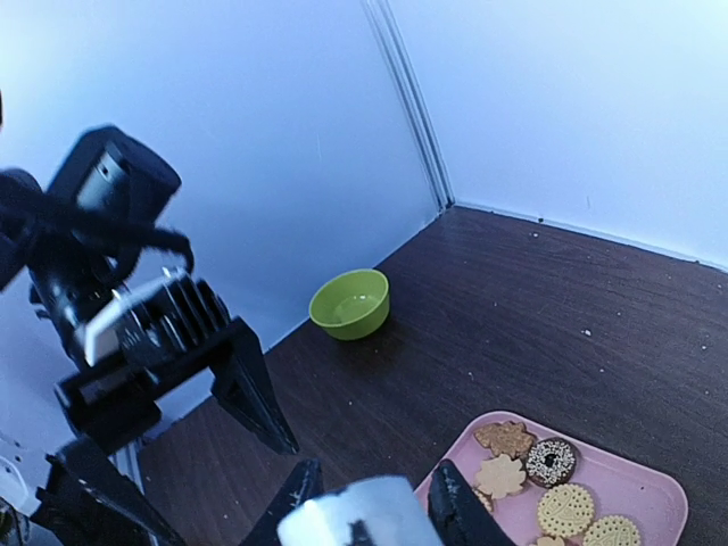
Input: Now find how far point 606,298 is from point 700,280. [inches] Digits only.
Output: 5.3
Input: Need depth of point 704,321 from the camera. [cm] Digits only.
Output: 31.5
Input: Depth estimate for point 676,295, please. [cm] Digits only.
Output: 36.0
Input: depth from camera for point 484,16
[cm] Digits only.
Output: 45.4
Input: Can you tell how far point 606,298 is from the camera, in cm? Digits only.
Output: 40.6
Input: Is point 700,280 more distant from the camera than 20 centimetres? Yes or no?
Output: yes
